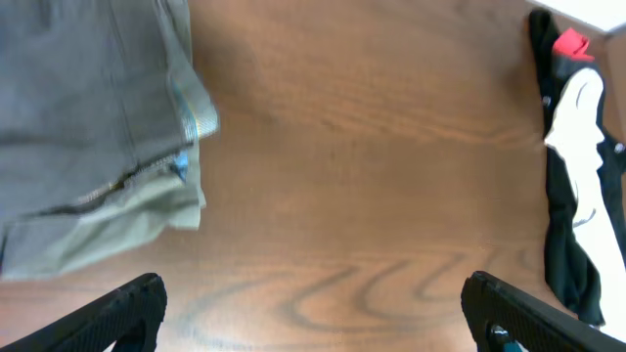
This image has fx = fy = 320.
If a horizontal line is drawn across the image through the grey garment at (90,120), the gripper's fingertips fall below it.
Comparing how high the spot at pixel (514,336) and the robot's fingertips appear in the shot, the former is lower.
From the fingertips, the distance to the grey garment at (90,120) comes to 8.9 inches.
